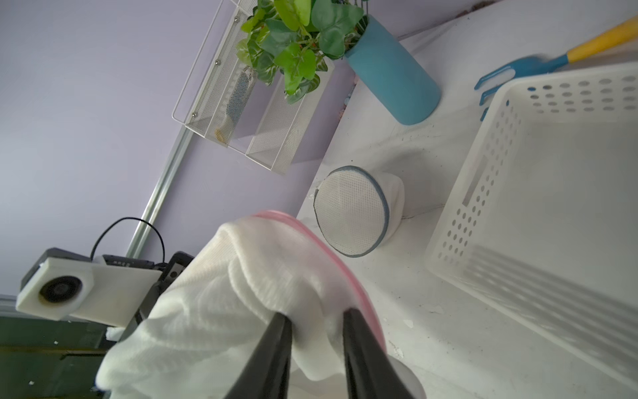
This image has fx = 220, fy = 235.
Input: Find a round pouch and give the pixel.
Output: (352, 210)
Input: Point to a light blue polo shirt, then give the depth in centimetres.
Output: I don't see any light blue polo shirt in this image.
Input: Estimate depth: the point at (438, 200).
Output: 39.8 centimetres.
